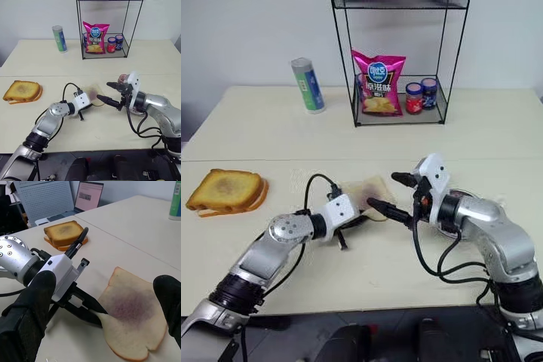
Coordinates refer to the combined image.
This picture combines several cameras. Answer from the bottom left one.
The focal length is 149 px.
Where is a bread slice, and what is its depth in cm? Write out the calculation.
Location: (133, 323)
Endpoints: (98, 299), (164, 335)
Apparent size = sqrt((164 - 98)^2 + (335 - 299)^2) = 75 px
Actual size ≈ 10.9 cm
Depth = focal length * actual size / apparent size = 149 * 10.9 / 75 = 21.7 cm
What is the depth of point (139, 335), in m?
0.195
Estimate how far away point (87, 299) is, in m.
0.219
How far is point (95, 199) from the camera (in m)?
0.997
